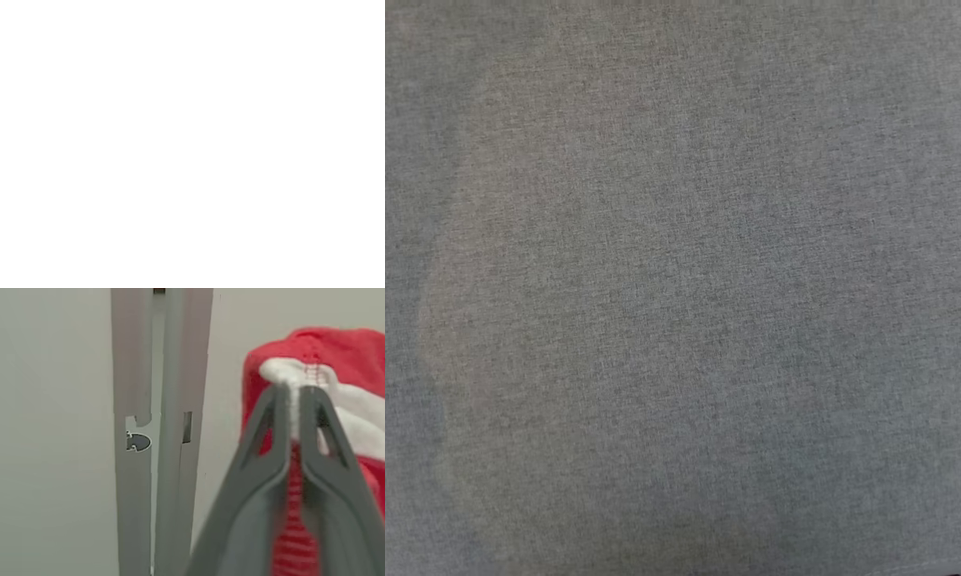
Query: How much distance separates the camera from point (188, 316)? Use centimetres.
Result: Looks like 38.2 centimeters.
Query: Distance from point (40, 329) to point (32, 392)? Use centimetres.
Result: Best guess: 5.2 centimeters.
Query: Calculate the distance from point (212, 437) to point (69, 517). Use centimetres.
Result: Estimated: 14.8 centimeters.
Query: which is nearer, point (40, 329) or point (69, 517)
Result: It looks like point (40, 329) is nearer.
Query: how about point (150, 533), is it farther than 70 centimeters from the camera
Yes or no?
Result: no
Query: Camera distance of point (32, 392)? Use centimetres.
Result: That's 37.8 centimeters.
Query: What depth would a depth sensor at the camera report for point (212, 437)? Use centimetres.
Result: The camera is 45.4 centimeters from point (212, 437).
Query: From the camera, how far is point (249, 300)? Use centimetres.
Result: It's about 38.9 centimeters away.
